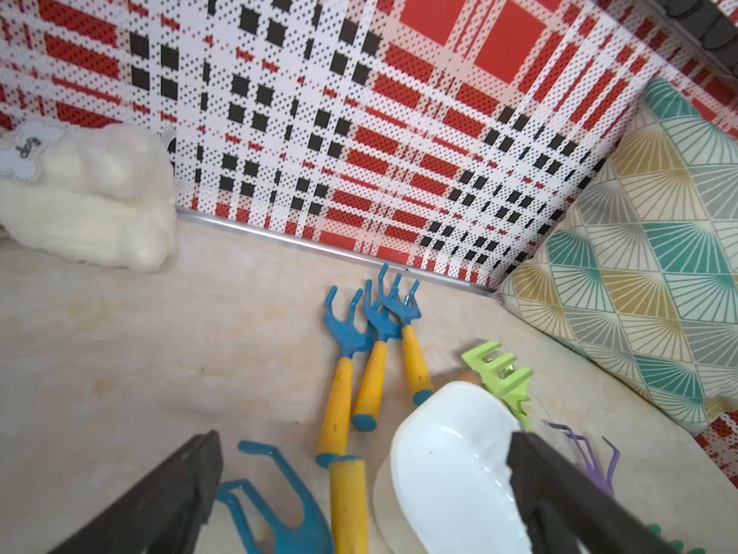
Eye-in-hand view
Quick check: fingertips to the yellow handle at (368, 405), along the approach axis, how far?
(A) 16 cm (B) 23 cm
(A)
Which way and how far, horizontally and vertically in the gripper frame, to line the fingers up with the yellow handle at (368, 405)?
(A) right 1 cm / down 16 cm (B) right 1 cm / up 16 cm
(A)
